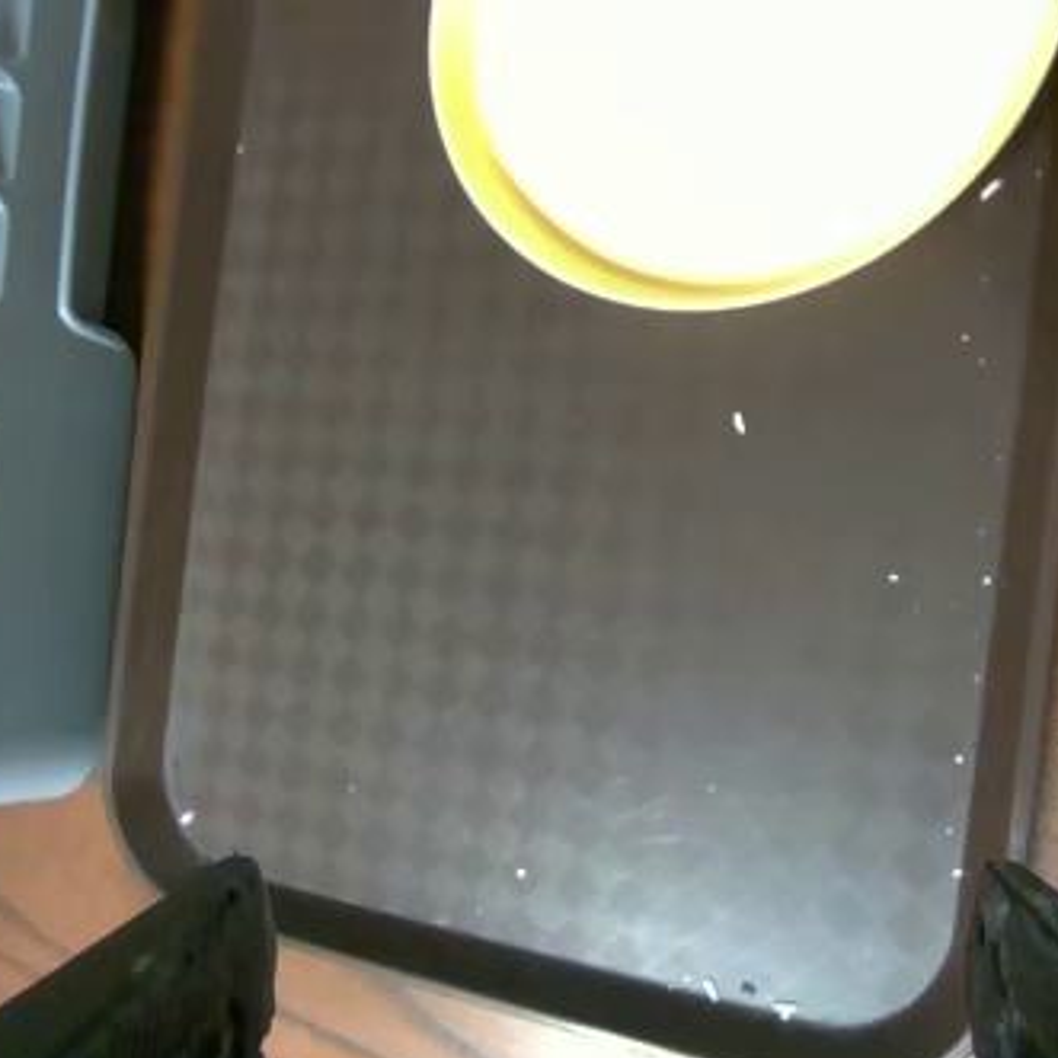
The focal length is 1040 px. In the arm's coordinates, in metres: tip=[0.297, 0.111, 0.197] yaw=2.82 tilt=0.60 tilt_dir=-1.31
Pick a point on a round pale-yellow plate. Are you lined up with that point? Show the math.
Round pale-yellow plate: pixel (714, 145)
Spot straight below the gripper: (872, 744)
Offset right in the image ≈ -0.042 m
Offset up in the image ≈ 0.175 m
Image right, in the arm's axes = (cos(yaw), sin(yaw)) = (cos(2.82), sin(2.82)) = (-0.949, 0.316)
Image up, in the arm's axes = (-sin(yaw), cos(yaw)) = (-0.316, -0.949)
Move = offset right * image right + offset up * image up = -0.042 * (-0.949, 0.316) + 0.175 * (-0.316, -0.949) = (-0.015, -0.179) m
Goal = tip + move = (0.297, 0.111) + (-0.015, -0.179) = (0.282, -0.068) m
Distance to move = sqrt((-0.015)^2 + (-0.179)^2) = 0.180 m
Lined up (within 0.02 m)? 0.180 >= 0.02, so no
